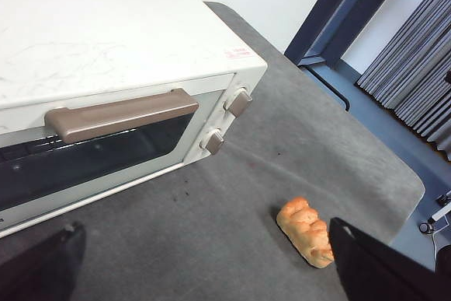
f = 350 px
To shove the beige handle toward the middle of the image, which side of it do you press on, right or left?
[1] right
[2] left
2

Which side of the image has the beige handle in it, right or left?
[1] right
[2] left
2

